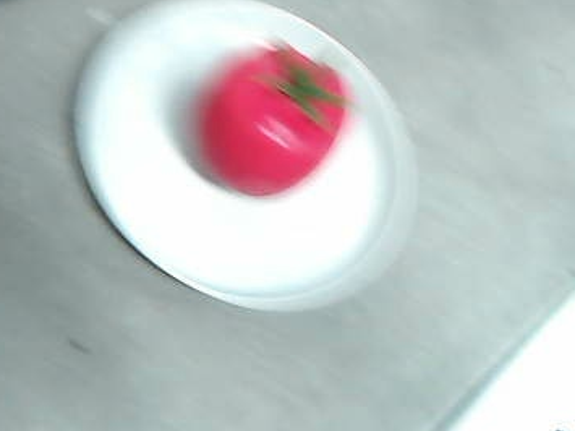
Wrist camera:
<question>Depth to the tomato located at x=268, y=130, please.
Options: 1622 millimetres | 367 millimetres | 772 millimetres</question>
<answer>367 millimetres</answer>
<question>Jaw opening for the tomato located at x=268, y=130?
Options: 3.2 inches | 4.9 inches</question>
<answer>3.2 inches</answer>
